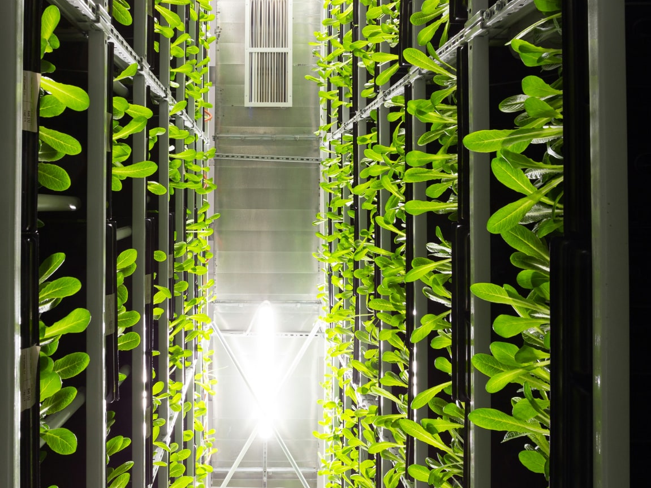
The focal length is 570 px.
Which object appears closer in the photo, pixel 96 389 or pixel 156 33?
pixel 96 389

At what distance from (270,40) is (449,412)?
4665mm

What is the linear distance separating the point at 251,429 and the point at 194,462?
6.21 ft

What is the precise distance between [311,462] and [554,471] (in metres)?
4.99

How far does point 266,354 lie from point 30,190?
4.80 metres

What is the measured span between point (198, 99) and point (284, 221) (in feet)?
6.23

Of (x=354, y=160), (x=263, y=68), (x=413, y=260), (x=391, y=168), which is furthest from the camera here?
(x=263, y=68)

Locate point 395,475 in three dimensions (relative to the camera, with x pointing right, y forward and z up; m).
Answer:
(0.28, 2.46, -0.95)

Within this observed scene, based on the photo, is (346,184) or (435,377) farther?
(346,184)

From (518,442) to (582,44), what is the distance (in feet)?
3.52

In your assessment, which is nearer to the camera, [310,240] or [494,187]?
[494,187]

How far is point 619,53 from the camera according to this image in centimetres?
100

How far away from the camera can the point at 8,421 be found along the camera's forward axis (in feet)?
3.30

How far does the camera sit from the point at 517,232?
1179 millimetres

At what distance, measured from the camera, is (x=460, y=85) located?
5.30ft

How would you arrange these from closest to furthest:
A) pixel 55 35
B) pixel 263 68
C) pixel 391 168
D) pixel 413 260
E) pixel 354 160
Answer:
pixel 55 35, pixel 413 260, pixel 391 168, pixel 354 160, pixel 263 68

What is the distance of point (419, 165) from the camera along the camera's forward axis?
6.56 feet

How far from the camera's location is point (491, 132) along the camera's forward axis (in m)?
1.17

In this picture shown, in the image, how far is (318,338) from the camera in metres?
5.73

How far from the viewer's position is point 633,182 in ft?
3.69

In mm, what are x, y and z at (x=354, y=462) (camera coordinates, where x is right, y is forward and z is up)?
(158, 3504, -1295)

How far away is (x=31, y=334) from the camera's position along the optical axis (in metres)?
1.07

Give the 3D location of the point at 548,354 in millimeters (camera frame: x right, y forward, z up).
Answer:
(437, 1217, -217)
